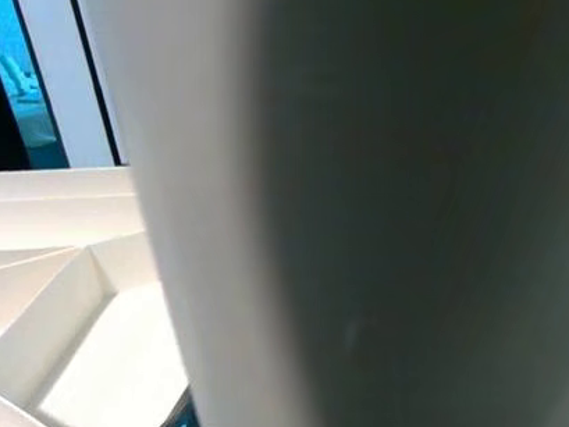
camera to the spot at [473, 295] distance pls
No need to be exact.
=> 0.05 metres
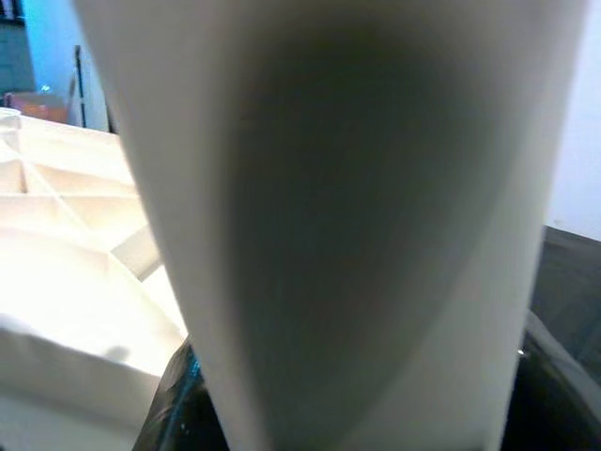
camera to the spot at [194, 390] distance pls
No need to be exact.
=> 0.06 metres
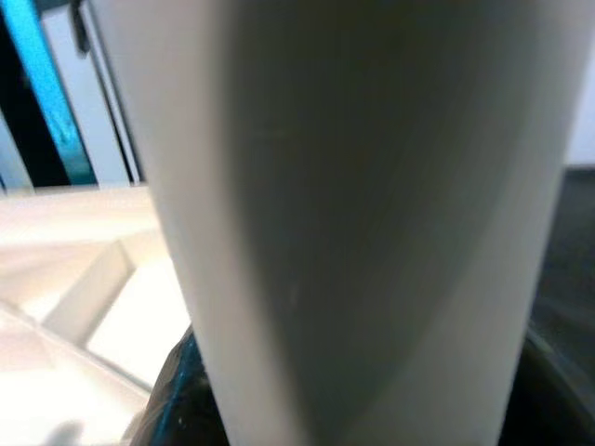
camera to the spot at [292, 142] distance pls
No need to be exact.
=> 0.04 metres
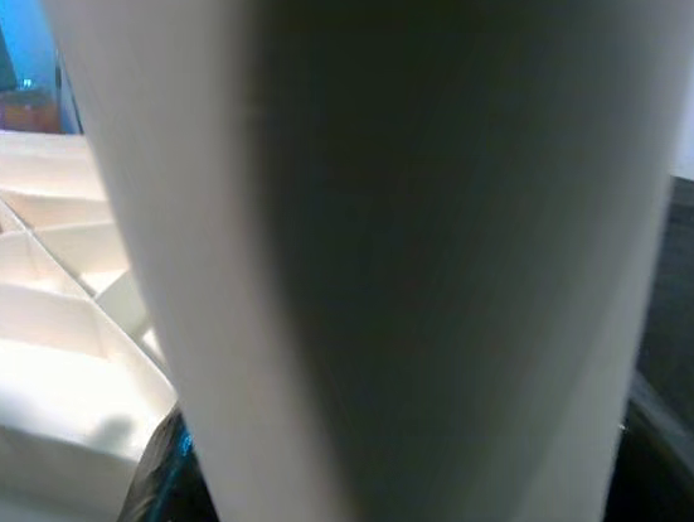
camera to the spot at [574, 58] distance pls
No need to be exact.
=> 0.04 metres
